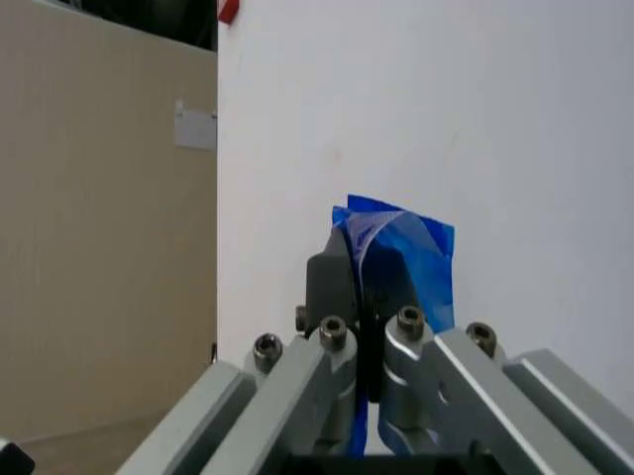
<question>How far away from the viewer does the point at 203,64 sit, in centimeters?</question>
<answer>~231.9 cm</answer>
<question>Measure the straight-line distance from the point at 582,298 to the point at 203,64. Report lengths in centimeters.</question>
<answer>~249.7 cm</answer>
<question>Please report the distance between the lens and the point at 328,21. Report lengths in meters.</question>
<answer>~0.556 m</answer>
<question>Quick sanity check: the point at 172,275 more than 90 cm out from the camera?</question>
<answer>Yes</answer>
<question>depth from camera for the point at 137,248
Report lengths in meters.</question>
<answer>~2.089 m</answer>
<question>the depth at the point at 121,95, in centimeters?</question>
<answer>~204.5 cm</answer>
